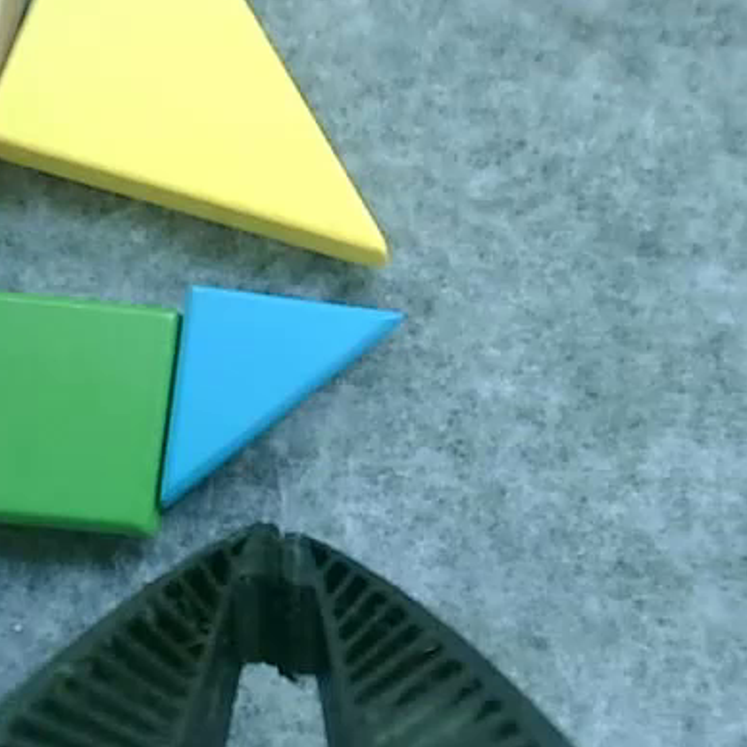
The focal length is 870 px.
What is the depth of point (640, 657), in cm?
13.9
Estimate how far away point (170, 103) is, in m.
0.14
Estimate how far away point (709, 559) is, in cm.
14.3
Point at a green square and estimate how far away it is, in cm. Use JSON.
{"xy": [49, 414], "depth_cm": 13.3}
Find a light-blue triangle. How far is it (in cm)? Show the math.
Pixel: (249, 372)
Endpoints: (189, 292), (284, 413)
Apparent size = √((284 − 189)² + (413 − 292)²) = 154 px
Real size ≈ 2.5 cm
Depth = focal length × real size ÷ apparent size = 870 × 2.5 ÷ 154 = 14.1 cm
